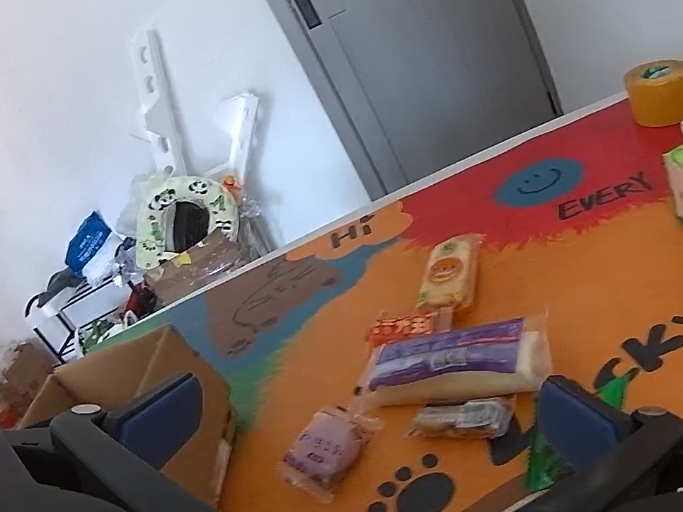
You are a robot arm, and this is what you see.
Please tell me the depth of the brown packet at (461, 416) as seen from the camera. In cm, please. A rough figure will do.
approximately 29 centimetres
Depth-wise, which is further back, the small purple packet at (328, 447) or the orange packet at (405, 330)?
the orange packet
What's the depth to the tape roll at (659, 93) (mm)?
approximately 464 millimetres
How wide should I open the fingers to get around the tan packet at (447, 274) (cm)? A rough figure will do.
approximately 4 centimetres
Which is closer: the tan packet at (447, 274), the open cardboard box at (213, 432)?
the open cardboard box
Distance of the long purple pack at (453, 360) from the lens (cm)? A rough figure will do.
approximately 30 centimetres
